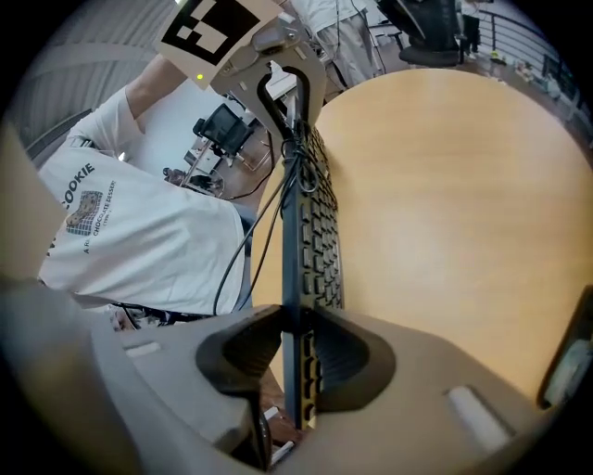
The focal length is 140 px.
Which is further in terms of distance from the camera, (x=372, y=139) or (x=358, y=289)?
(x=372, y=139)

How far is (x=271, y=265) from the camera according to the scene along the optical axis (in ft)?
1.005

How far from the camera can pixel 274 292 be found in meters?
0.281

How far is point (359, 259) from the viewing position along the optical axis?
0.209 meters

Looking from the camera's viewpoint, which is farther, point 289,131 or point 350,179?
point 350,179

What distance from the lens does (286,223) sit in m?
0.120

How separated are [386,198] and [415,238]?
7.9cm

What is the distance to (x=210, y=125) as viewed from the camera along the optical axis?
1.618 meters

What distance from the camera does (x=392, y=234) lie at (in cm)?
19.0

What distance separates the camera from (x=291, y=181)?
127 millimetres

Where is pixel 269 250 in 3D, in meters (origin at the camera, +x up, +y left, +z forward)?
(-0.036, 0.067, 0.322)

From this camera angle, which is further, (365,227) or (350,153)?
(350,153)

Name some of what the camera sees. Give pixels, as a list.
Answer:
- keys (319, 231)

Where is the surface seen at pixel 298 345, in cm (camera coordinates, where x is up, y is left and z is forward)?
(-8.8, -0.1, 9.5)

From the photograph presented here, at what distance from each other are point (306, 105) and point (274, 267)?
291mm

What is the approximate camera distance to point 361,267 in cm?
20.4

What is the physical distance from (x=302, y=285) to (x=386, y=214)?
7.20 inches

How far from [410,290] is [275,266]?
0.249 meters
